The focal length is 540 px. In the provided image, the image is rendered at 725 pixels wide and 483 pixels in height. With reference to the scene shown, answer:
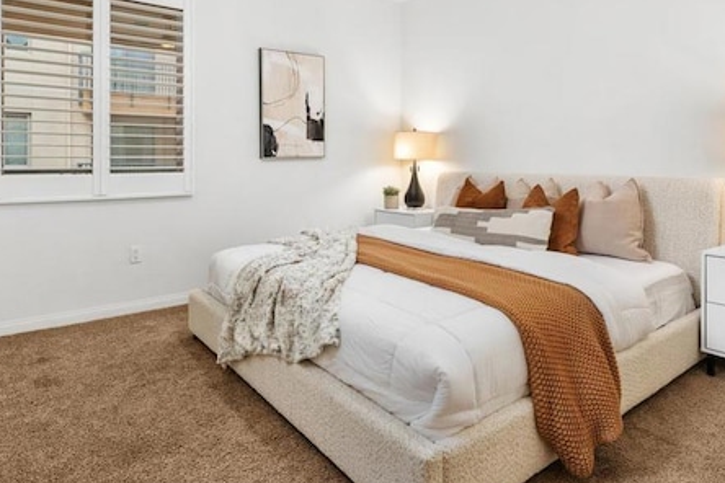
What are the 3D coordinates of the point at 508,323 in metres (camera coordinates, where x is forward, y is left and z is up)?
(1.81, -0.49, -0.27)

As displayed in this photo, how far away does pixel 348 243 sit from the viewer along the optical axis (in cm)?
284

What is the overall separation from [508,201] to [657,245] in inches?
37.6

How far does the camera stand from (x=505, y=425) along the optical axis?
65.9 inches

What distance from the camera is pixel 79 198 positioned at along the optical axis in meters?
3.48

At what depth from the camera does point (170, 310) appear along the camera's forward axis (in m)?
3.83

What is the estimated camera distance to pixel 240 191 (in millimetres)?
4191

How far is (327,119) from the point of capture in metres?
4.62

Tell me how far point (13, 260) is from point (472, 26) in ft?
12.2

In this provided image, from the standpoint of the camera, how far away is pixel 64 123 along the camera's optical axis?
11.1 feet

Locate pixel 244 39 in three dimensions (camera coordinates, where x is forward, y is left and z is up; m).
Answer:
(4.08, 0.91, 1.55)

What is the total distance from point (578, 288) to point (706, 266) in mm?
983

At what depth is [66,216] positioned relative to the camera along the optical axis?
347cm

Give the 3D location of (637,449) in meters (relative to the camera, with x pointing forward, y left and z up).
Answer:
(2.06, -1.03, -0.78)

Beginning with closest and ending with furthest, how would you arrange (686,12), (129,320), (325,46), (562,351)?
(562,351), (686,12), (129,320), (325,46)

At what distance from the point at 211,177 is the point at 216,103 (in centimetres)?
55

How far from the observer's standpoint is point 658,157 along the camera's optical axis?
10.6 feet

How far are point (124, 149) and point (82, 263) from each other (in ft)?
2.68

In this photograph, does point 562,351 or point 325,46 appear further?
point 325,46

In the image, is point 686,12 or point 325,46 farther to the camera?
point 325,46

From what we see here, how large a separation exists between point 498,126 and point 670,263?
1667 millimetres

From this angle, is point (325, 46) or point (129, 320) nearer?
point (129, 320)

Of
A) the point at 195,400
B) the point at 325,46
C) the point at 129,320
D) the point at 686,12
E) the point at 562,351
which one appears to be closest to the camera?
the point at 562,351
